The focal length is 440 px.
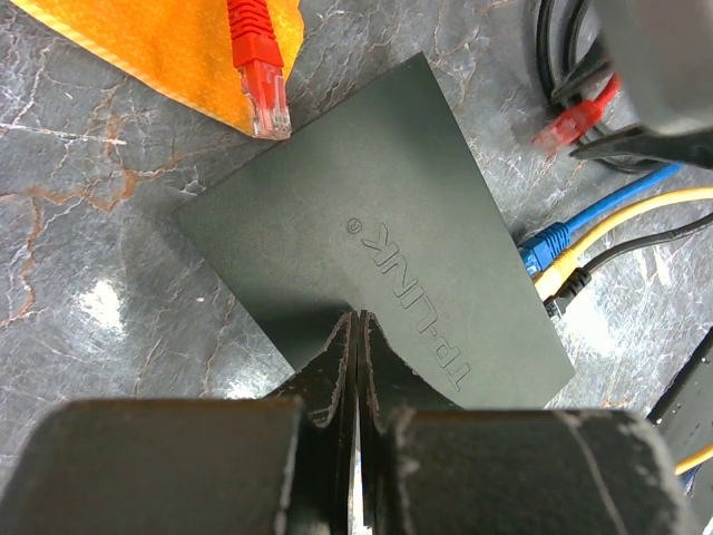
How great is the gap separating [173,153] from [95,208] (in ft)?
0.10

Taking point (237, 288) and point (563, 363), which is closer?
point (237, 288)

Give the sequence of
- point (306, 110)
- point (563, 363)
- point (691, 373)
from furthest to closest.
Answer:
point (691, 373) > point (563, 363) > point (306, 110)

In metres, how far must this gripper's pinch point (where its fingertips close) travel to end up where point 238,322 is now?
0.05

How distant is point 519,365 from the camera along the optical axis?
189 mm

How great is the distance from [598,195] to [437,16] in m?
0.12

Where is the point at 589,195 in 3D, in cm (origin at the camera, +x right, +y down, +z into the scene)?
(11.8, -3.8, 22.5)

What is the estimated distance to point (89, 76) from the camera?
0.436ft

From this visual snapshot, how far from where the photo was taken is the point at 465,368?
0.18m

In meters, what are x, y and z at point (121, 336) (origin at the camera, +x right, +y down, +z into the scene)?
(-0.082, 0.023, 0.148)

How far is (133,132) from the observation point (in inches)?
5.51

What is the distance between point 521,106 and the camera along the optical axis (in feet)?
0.65

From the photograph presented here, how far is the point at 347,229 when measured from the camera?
5.83 inches

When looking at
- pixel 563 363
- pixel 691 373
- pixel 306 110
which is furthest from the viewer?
pixel 691 373

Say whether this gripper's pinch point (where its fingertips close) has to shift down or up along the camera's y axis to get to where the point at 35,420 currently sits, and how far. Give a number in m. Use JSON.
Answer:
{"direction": "down", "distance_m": 0.031}

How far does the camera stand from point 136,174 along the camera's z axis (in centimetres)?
14.2

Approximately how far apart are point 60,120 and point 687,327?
1.135 ft

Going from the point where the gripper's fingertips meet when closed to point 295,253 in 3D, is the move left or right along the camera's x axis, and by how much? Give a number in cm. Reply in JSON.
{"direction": "left", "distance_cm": 2.0}

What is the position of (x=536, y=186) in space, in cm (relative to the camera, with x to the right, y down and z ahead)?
(8.4, -4.0, 21.0)

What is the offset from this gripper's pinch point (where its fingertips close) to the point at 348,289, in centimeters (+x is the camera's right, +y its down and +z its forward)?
(-0.3, -1.2, 0.2)

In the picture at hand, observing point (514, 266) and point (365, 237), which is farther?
point (514, 266)

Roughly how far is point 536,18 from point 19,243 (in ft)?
0.73

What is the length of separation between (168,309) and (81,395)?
0.130 ft

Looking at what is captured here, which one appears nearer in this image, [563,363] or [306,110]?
[306,110]

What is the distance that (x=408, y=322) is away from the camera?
0.16 m

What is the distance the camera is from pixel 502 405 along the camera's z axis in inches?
7.42

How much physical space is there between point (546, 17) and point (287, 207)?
0.15 meters
